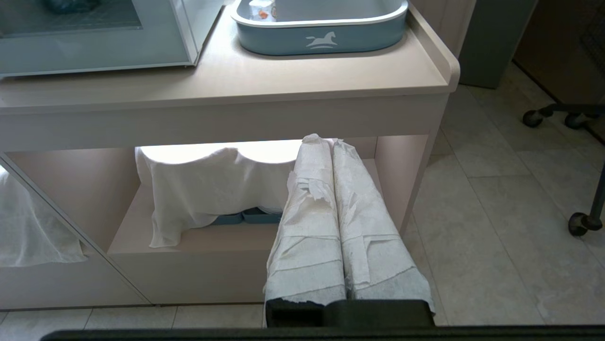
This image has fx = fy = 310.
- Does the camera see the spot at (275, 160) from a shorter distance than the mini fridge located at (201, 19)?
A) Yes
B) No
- B)
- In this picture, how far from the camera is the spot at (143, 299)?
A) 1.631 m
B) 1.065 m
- B)
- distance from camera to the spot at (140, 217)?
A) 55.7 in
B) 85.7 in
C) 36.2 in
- C)
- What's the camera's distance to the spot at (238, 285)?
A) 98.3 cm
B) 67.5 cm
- A)
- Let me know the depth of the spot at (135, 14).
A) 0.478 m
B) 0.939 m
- A)
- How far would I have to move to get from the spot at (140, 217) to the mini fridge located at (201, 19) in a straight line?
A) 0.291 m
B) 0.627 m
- B)
